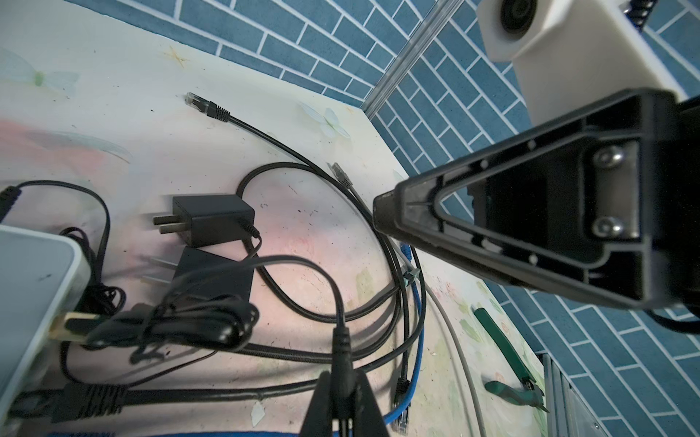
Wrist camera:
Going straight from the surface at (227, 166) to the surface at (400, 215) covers twenty-three centimetres.
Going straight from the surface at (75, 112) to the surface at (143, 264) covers fourteen centimetres.
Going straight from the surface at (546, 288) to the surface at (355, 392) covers eight centimetres.
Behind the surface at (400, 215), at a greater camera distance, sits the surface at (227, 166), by seventeen centimetres.
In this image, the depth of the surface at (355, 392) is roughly eight centimetres.
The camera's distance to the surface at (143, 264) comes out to seventeen centimetres.
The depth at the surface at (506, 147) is eight centimetres.
